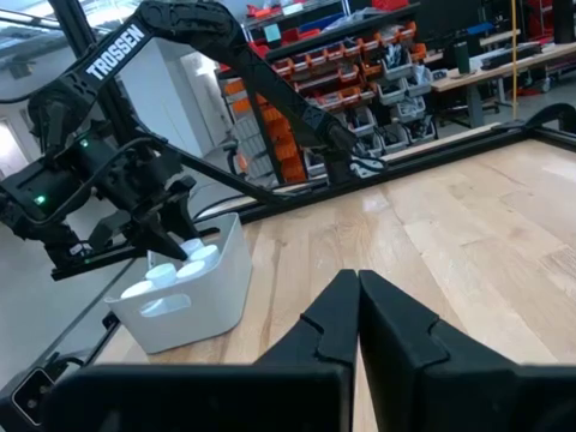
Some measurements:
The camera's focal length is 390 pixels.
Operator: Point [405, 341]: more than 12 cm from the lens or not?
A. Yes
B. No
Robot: B. No
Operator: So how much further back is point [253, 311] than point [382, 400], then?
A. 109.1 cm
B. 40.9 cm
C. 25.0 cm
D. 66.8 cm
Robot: B. 40.9 cm
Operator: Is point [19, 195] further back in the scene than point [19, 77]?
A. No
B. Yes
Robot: A. No
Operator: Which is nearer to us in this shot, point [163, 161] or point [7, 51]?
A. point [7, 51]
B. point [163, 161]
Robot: B. point [163, 161]
